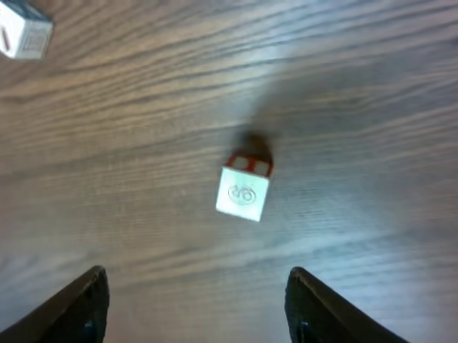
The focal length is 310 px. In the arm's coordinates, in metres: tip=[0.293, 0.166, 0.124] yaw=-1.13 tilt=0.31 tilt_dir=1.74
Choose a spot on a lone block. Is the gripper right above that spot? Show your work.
Lone block: pixel (240, 193)
Where the gripper would land: (245, 175)
Gap right in the picture ≈ -0.002 m
Gap up in the picture ≈ -0.012 m
Picture right, in the arm's axes = (cos(yaw), sin(yaw)) = (cos(-1.13), sin(-1.13)) = (0.427, -0.904)
Picture up, in the arm's axes = (-sin(yaw), cos(yaw)) = (0.904, 0.427)
Move = gap right × picture right + gap up × picture up = -0.002 × (0.427, -0.904) + (-0.012) × (0.904, 0.427) = (-0.012, -0.003) m
New position = tip + move = (0.293, 0.166) + (-0.012, -0.003) = (0.281, 0.163) m
Distance to move = √((-0.012)² + (-0.003)²) = 0.012 m
Lined up (within 0.02 m)? 0.012 < 0.02, so yes
